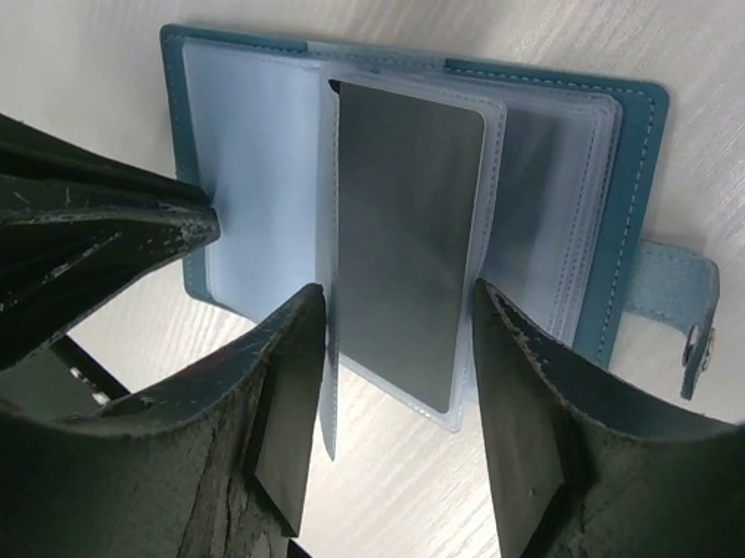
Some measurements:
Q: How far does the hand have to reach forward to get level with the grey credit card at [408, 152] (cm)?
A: 2.5 centimetres
